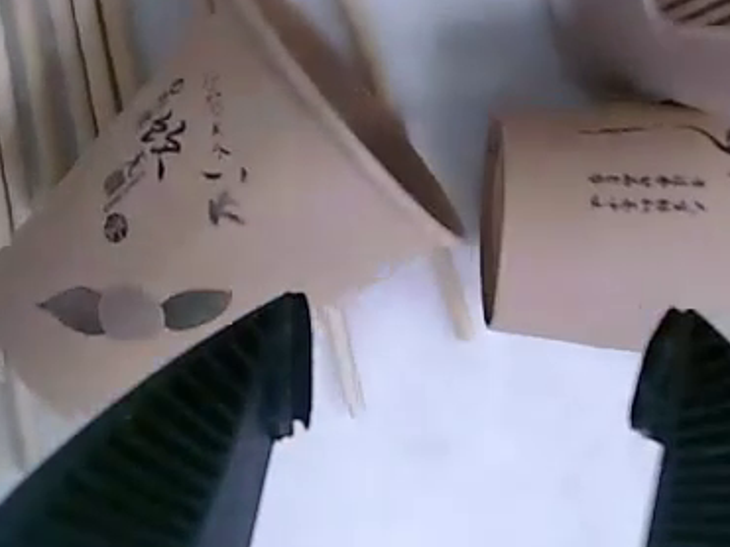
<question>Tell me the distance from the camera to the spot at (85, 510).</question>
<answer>I'd estimate 92mm.</answer>
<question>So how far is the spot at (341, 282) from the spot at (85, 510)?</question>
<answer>The distance is about 98mm.</answer>
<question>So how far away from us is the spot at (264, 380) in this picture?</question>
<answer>I'd say 117mm.</answer>
